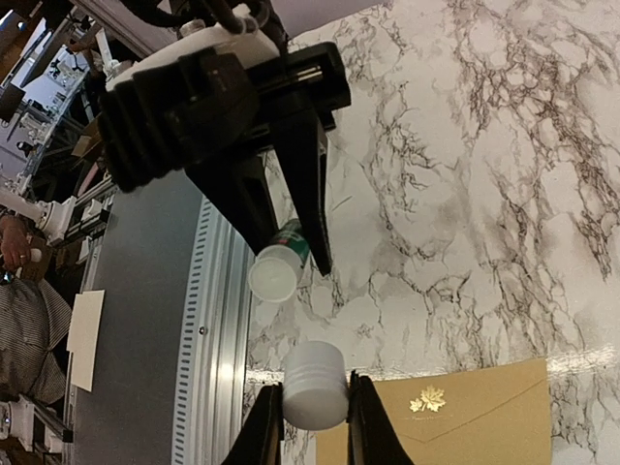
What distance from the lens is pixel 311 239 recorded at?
6.19 inches

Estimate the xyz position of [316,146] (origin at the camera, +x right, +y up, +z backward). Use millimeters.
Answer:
(6, 36, -141)

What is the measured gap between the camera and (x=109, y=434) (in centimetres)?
45.7

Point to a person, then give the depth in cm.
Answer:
(19,321), 67.4 cm

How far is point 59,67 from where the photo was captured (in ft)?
8.69

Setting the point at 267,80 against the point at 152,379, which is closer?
the point at 267,80

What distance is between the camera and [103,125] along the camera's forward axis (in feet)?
0.21

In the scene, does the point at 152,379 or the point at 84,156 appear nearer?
the point at 152,379

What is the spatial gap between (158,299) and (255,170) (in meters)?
0.41

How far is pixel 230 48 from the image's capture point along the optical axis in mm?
96

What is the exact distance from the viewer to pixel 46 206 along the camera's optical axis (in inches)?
33.57

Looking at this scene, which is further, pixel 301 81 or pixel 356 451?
pixel 301 81

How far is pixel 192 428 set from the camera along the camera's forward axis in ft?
1.22

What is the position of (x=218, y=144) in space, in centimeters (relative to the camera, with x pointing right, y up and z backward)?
(-1.8, 1.9, -7.0)

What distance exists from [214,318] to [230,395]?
0.350 feet

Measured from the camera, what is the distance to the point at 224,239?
1.551 ft

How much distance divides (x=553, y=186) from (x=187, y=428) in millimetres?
516

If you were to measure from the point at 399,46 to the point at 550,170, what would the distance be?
30.1 cm
